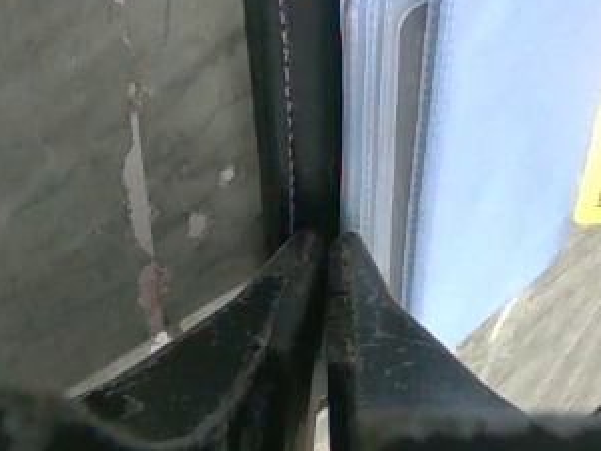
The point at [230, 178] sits 0.13 m from the camera.
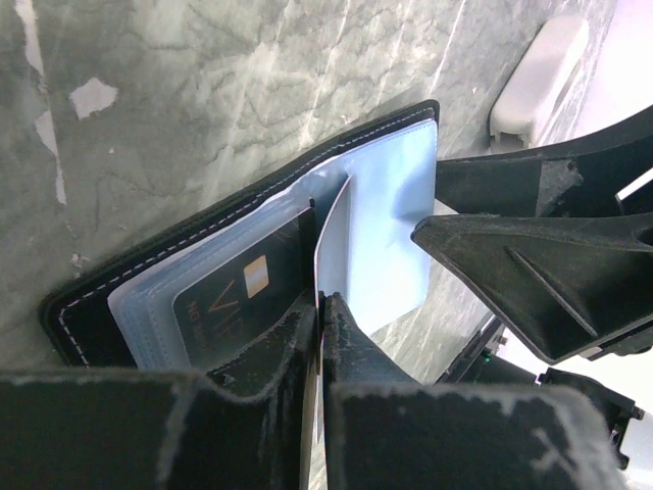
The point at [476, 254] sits 0.17 m from the camera.
